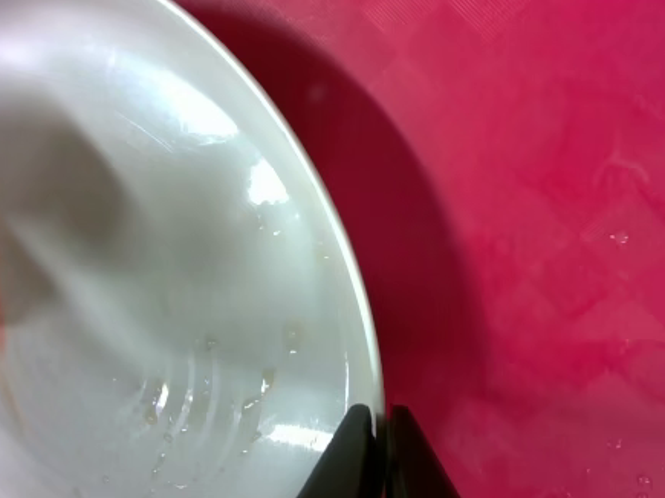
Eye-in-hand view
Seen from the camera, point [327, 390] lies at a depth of 111 millimeters.
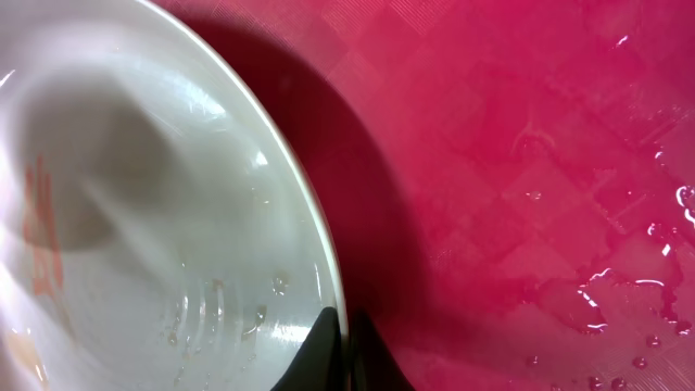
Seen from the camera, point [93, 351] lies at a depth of 133 millimeters.
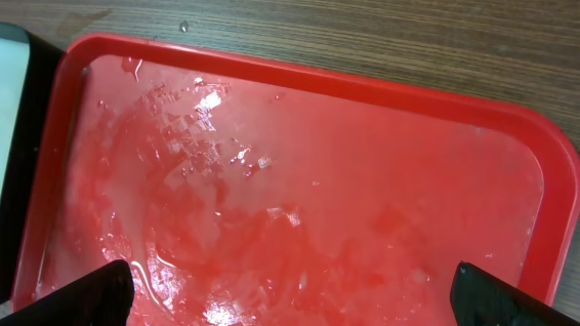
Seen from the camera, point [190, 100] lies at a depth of 273 millimeters.
